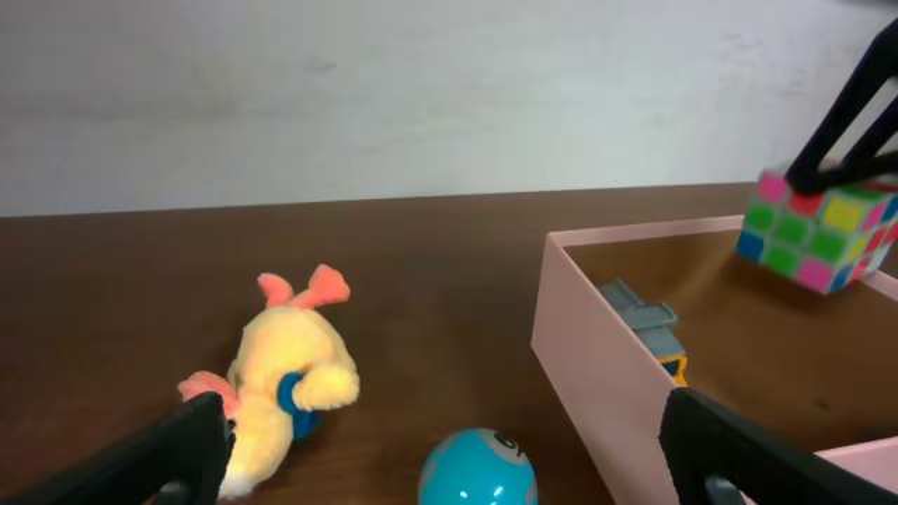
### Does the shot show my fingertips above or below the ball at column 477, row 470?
The fingertips appear above the ball at column 477, row 470 in the shot.

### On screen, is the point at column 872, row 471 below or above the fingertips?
In the picture, the point at column 872, row 471 is below the fingertips.

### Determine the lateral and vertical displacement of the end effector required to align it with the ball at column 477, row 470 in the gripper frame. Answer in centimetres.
Move 1.3 cm to the right and 10.8 cm down.

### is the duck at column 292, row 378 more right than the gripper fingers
No.

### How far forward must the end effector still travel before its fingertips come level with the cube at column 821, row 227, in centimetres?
15.7 cm from the fingertips.

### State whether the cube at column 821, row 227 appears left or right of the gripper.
Right, as far as I can tell.

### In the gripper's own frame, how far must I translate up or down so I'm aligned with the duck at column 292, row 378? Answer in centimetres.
The up/down move of the end effector in its own frame that lines it up with the duck at column 292, row 378 is 11.0 cm down.

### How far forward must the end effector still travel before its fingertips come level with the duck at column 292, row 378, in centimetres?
Roughly 13.5 cm.

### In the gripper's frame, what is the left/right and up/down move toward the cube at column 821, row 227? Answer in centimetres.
In the end effector's frame, pointing the fingers straight at the cube at column 821, row 227 calls for a shift of 20.2 cm to the right and 2.3 cm down.

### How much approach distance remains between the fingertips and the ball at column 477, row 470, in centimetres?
Close to 7.2 cm.

